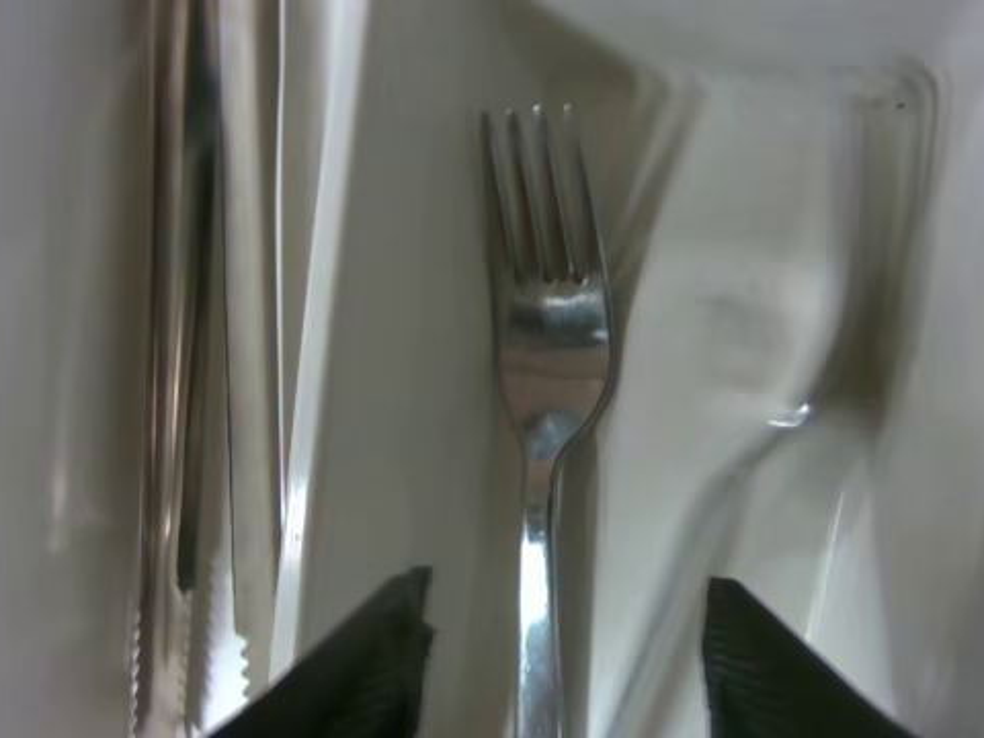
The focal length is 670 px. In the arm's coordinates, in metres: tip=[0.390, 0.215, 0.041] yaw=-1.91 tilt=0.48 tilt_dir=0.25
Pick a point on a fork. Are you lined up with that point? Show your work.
Fork: pixel (552, 310)
Where the gripper would land: (621, 522)
Offset right in the picture ≈ -0.015 m
Offset up in the picture ≈ 0.045 m
Picture right, in the arm's axes = (cos(yaw), sin(yaw)) = (cos(-1.91), sin(-1.91)) = (-0.333, -0.943)
Picture up, in the arm's axes = (-sin(yaw), cos(yaw)) = (0.943, -0.333)
Move = offset right × picture right + offset up × picture up = -0.015 × (-0.333, -0.943) + 0.045 × (0.943, -0.333) = (0.047, -0.001) m
Goal = tip + move = (0.390, 0.215) + (0.047, -0.001) = (0.437, 0.214) m
Length of the move = √(0.047² + (-0.001)²) = 0.047 m
Lined up (within 0.02 m)? 0.047 ≥ 0.02, so no
